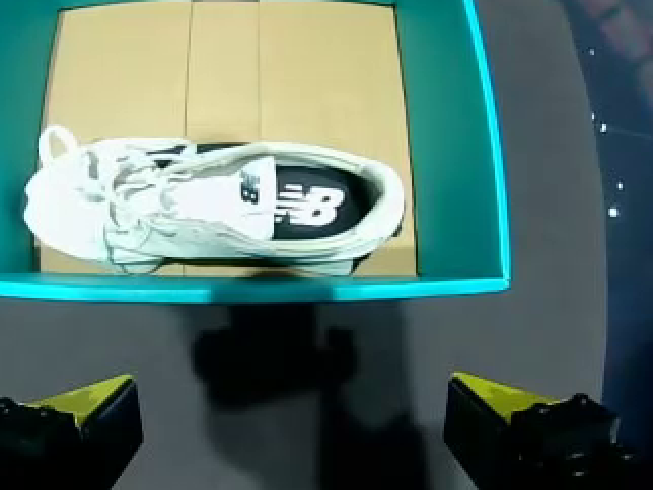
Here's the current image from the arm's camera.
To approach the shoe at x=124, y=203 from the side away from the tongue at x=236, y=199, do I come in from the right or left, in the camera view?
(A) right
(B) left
B
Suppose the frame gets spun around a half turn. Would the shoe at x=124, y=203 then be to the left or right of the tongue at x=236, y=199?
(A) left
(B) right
B
